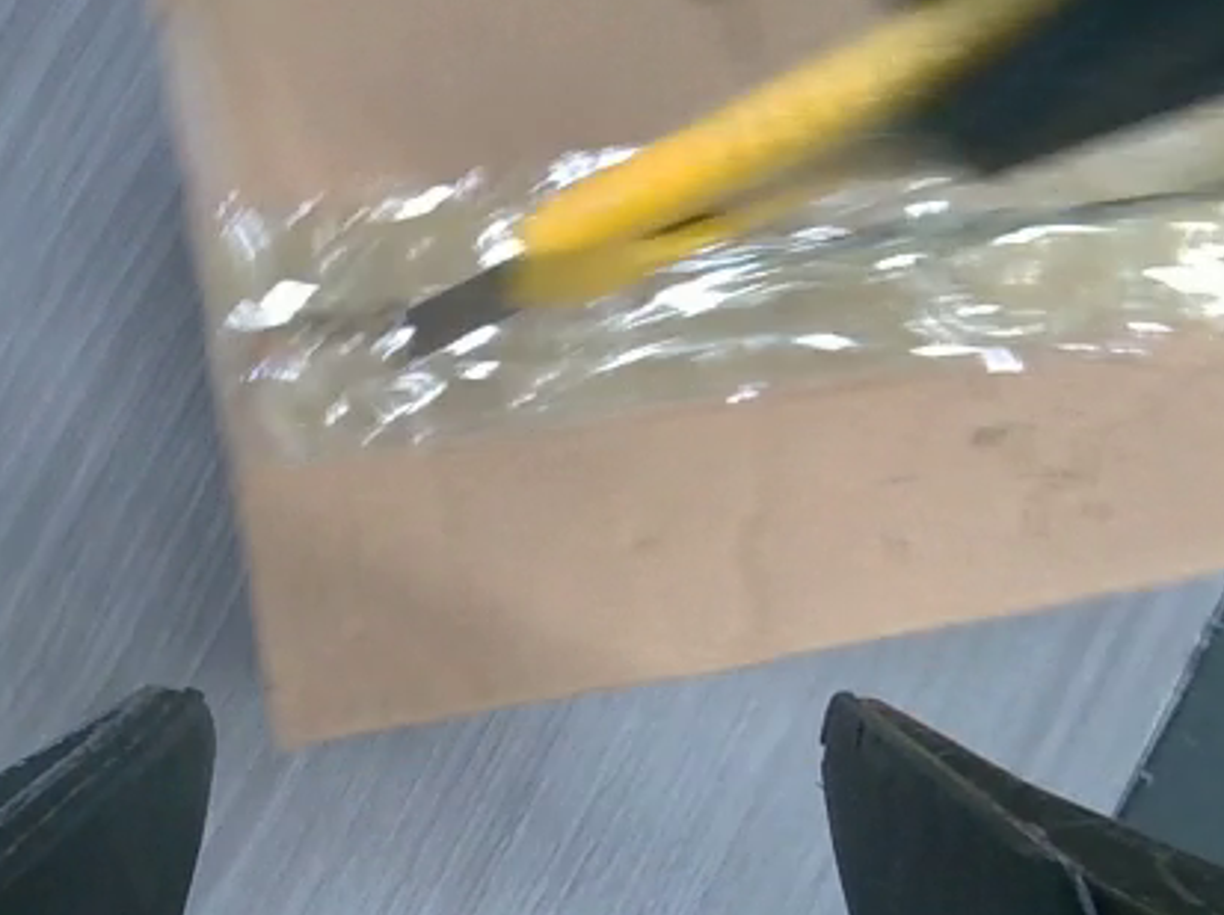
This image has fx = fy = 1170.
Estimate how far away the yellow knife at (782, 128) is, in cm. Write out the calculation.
True span ≈ 1.3 cm
Opposite edges: (760, 85), (816, 193)
Apparent span = sqrt((816 - 760)^2 + (193 - 85)^2) = 122 px
Depth = focal length * true span / apparent span = 1170 * 1.3 / 122 = 12.5 cm
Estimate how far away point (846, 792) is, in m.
0.139
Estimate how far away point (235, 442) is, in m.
0.220
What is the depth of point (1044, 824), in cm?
9.8
